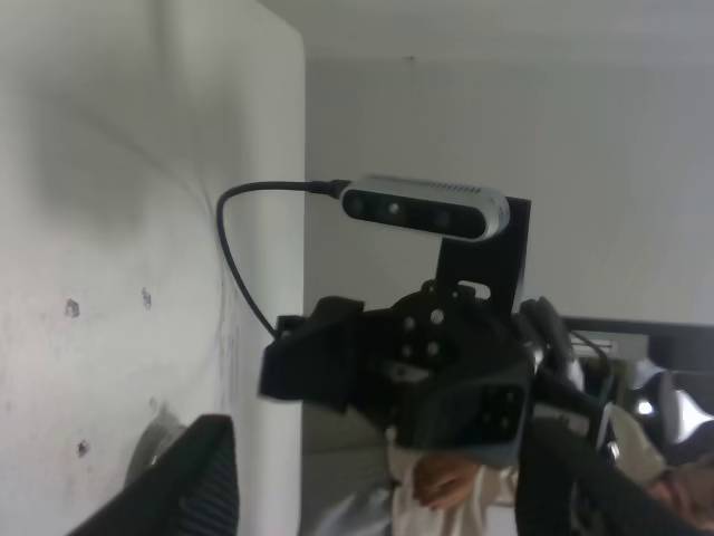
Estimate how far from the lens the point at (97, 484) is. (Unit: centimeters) 35.8
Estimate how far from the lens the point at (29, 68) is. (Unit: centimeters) 28.5
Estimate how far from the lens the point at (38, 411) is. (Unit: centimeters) 30.3
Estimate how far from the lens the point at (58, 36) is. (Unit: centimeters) 30.4
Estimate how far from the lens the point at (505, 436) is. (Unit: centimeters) 24.5
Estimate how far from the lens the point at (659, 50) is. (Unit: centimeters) 105.6
